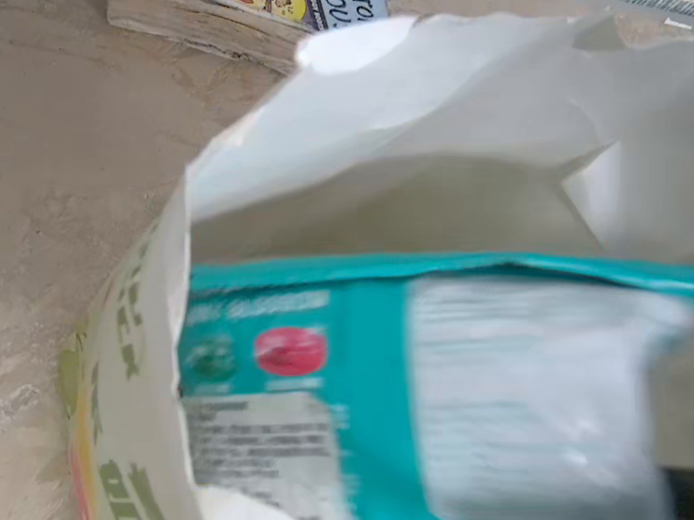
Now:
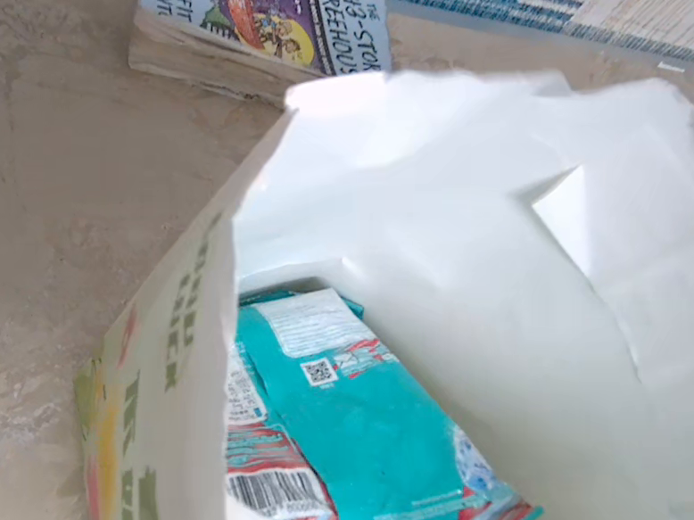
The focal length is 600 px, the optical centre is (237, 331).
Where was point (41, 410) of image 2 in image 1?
[18, 392]
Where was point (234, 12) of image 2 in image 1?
out of view
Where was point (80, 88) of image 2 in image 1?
[55, 46]
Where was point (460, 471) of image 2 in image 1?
moved
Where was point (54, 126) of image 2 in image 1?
[28, 87]
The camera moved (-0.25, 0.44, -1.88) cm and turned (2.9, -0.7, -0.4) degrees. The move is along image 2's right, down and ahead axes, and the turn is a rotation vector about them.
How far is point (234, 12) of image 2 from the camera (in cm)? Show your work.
In image 1: out of view, so can't triangulate
Depth by eye ≈ 44.5 cm
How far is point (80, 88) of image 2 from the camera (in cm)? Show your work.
In image 1: (55, 46)
Lens distortion: small, but non-square pixels can throw off triangulation
Depth by eye ≈ 42.2 cm
